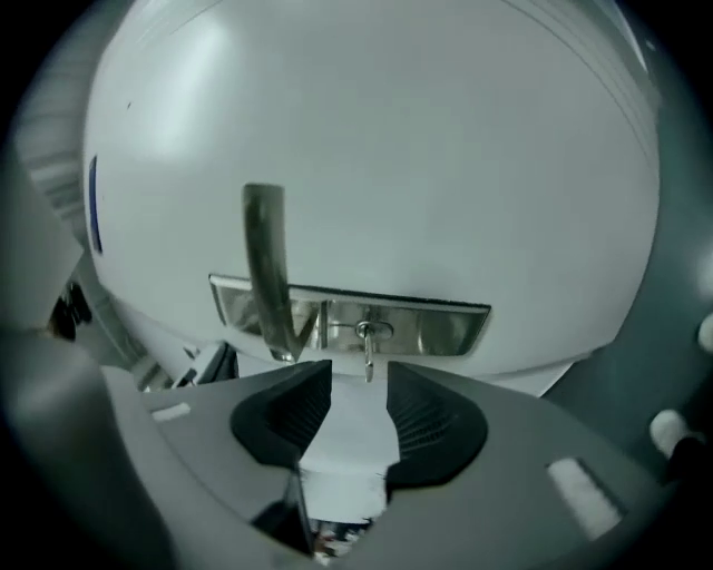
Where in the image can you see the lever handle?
(266, 266)

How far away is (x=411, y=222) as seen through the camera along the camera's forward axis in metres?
0.141

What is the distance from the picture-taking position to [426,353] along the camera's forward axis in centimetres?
18.6

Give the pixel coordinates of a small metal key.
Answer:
(368, 349)

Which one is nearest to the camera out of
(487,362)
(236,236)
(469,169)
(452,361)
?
(469,169)

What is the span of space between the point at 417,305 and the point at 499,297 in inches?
4.45

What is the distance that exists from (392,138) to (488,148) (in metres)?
0.091

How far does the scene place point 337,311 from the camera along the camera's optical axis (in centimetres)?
17.3

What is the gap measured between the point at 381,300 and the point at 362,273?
35mm

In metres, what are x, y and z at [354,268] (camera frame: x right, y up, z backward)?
(-0.004, 0.011, -0.162)

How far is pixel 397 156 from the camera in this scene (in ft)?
0.387

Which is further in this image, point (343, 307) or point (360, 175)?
point (343, 307)

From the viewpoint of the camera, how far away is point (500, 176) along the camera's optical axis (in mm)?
115

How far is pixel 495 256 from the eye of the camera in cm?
15.0

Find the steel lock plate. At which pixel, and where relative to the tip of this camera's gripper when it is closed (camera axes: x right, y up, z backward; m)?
[437, 327], offset (0.098, -0.003, -0.074)

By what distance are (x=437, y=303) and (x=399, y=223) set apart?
0.318 ft

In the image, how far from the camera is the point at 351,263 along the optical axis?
0.160 m

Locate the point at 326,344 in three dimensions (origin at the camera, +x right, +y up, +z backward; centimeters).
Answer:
(-3.9, -7.8, -19.4)

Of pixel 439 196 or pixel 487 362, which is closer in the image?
pixel 439 196

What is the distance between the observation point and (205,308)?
198 millimetres
